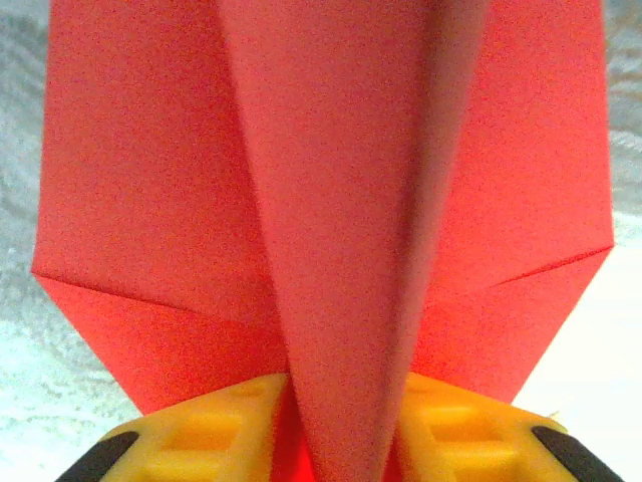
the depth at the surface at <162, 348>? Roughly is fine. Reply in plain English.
The distance from the camera to the surface at <162, 348> comes out to 8 centimetres.
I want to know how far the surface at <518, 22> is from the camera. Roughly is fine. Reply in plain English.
From the lens, the surface at <518, 22> is about 7 centimetres away.
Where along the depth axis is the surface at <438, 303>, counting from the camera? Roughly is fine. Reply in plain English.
The surface at <438, 303> has a depth from the camera of 8 centimetres.
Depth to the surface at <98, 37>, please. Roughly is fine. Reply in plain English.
The surface at <98, 37> appears at a camera distance of 7 centimetres.
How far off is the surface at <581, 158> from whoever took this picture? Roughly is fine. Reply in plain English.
The depth of the surface at <581, 158> is 8 centimetres.
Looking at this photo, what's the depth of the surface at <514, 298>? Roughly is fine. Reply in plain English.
In this image, the depth of the surface at <514, 298> is roughly 9 centimetres.
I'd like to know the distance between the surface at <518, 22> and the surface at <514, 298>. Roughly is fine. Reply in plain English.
The distance of the surface at <518, 22> from the surface at <514, 298> is about 5 centimetres.
